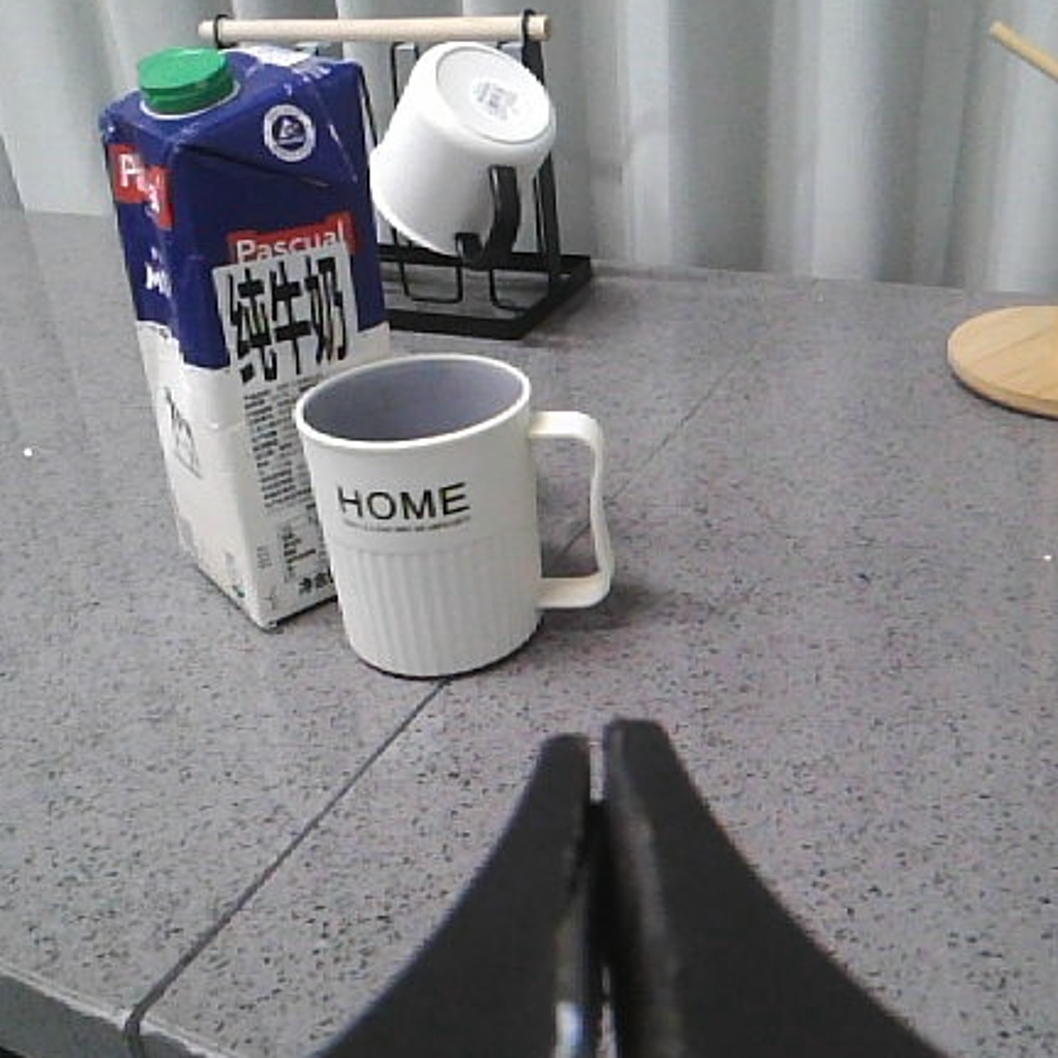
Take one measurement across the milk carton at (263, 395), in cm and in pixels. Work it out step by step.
Real size: about 20.7 cm
Endpoints: (224, 51), (288, 613)
Size in pixels = sqrt((288 - 224)^2 + (613 - 51)^2) = 566 px
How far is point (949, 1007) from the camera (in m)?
0.306
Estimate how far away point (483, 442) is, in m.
0.399
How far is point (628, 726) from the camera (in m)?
0.114
